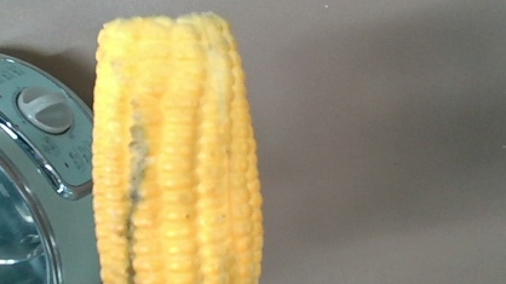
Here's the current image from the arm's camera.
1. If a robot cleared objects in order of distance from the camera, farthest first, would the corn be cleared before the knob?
No
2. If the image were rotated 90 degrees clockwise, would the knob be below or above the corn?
Above
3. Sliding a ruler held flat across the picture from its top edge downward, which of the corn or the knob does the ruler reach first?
The knob
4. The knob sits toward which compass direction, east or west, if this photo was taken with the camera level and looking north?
West
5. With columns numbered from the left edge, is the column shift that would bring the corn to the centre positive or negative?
Positive
